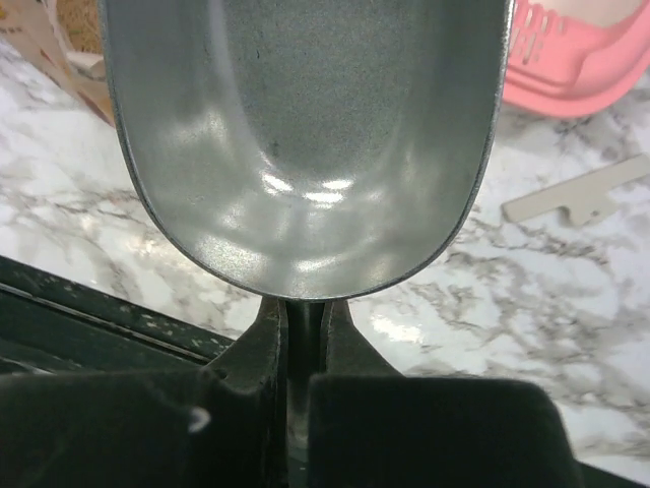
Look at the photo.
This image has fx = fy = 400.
How far back from the lens is the spot at pixel column 198, row 104? Reply in plain English.
Roughly 107 millimeters.

what is distance of the spot at pixel column 605, row 281 to the camera
Reply in plain English.
Looks like 400 millimeters.

Camera distance of the spot at pixel column 64, row 245? Reply in plain English.
Maybe 387 millimeters.

How far does the spot at pixel column 434, row 168 lie from the point of view of this shot? Reply in plain English.
Depth: 103 millimeters.

